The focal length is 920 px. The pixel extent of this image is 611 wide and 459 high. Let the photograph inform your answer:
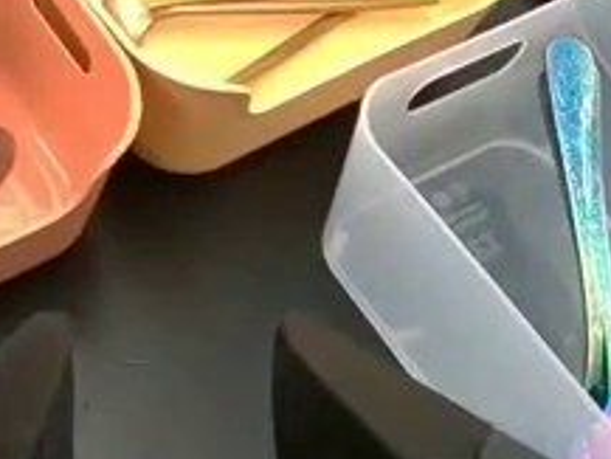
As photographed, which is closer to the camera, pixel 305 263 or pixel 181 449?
pixel 181 449

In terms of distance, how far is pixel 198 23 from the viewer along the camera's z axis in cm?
42.7

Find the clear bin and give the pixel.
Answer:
(451, 254)

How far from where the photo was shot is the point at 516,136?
1.355 ft

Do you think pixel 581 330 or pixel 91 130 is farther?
pixel 581 330

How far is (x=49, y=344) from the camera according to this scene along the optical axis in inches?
3.62

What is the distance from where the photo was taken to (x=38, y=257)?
32.5 centimetres

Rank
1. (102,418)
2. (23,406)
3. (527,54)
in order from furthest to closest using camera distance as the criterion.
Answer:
(527,54) > (102,418) > (23,406)

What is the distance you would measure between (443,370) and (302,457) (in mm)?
259

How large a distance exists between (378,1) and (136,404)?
231 mm

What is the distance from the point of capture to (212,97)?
0.318 metres

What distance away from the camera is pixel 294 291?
37.4 cm

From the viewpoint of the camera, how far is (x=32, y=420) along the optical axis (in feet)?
0.241

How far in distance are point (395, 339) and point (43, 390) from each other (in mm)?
293

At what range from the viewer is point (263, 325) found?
363 millimetres

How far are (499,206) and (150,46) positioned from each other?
16.5 cm

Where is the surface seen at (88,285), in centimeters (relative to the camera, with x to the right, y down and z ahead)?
(-8.5, 2.2, 35.1)

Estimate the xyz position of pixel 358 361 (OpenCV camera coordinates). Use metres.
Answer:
(0.005, 0.013, 0.094)
